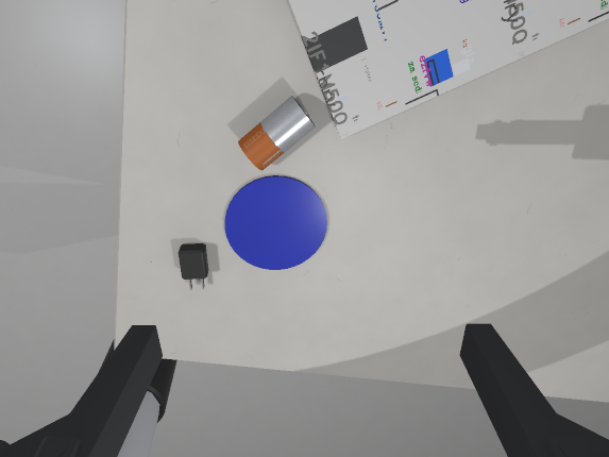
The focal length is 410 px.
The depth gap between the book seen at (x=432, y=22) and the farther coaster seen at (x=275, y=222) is 7.4 cm.
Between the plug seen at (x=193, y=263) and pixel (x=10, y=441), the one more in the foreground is the plug seen at (x=193, y=263).
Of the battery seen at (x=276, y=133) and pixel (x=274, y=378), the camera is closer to the battery seen at (x=276, y=133).
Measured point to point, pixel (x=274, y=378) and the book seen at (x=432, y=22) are 123.2 cm apart.
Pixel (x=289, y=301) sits 46.1 cm from the camera.
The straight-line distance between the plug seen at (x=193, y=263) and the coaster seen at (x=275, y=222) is 9.0 cm.
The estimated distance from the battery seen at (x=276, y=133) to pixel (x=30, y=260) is 103.3 cm.
